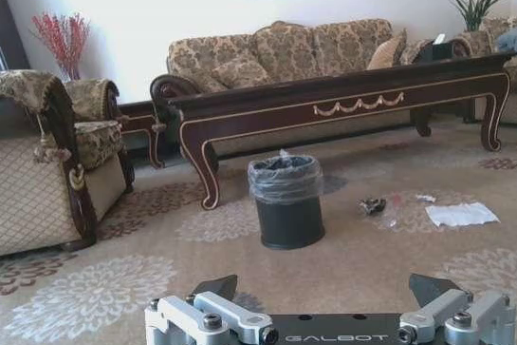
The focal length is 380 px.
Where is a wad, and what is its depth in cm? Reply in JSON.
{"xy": [373, 206], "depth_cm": 138.0}
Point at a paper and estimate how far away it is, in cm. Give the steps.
Location: (461, 214)
Opposite edges: (428, 217), (494, 213)
Size in pixels = √((494 − 428)² + (217 − 213)²) = 66 px
True size ≈ 21.4 cm
Distance = focal length × true size ÷ size in pixels = 380 × 21.4 ÷ 66 = 123.2 cm
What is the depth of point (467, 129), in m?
2.69
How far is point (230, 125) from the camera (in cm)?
165.4
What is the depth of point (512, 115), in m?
2.48
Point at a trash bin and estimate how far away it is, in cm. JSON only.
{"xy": [286, 200], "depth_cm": 116.4}
